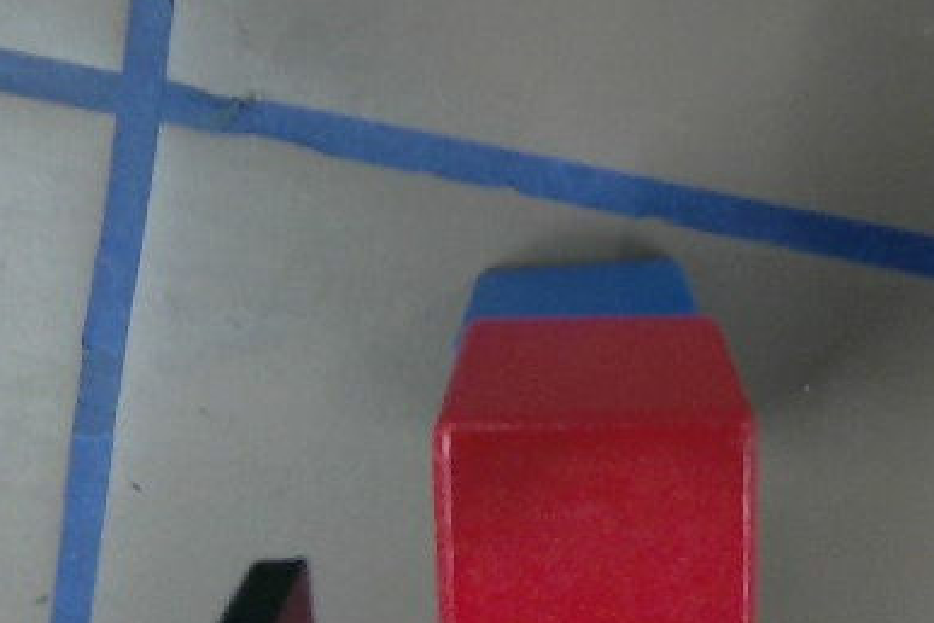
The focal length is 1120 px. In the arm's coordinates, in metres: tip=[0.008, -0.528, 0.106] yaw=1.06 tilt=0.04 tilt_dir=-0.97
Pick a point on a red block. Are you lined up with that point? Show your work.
Red block: pixel (592, 438)
Where the gripper would land: (645, 564)
Error right in the picture: about -0.008 m
Error up in the picture: about 0.020 m
Picture right, in the arm's axes = (cos(yaw), sin(yaw)) = (cos(1.06), sin(1.06)) = (0.489, 0.872)
Picture up, in the arm's axes = (-sin(yaw), cos(yaw)) = (-0.872, 0.489)
Move = error right * picture right + error up * picture up = -0.008 * (0.489, 0.872) + 0.020 * (-0.872, 0.489) = (-0.021, 0.003) m
New position = tip + move = (0.008, -0.528) + (-0.021, 0.003) = (-0.013, -0.525) m
Length of the move = sqrt((-0.021)^2 + 0.003^2) = 0.021 m
Lined up (within 0.02 m)? 0.021 >= 0.02, so no
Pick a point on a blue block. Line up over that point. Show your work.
Blue block: pixel (635, 286)
Where the gripper would land: (645, 564)
Error right in the picture: about 0.003 m
Error up in the picture: about 0.023 m
Picture right, in the arm's axes = (cos(yaw), sin(yaw)) = (cos(1.06), sin(1.06)) = (0.489, 0.872)
Picture up, in the arm's axes = (-sin(yaw), cos(yaw)) = (-0.872, 0.489)
Move = error right * picture right + error up * picture up = 0.003 * (0.489, 0.872) + 0.023 * (-0.872, 0.489) = (-0.019, 0.014) m
New position = tip + move = (0.008, -0.528) + (-0.019, 0.014) = (-0.011, -0.514) m
Length of the move = sqrt((-0.019)^2 + 0.014^2) = 0.024 m
Lined up to begin with (within 0.02 m)? 0.024 >= 0.02, so no
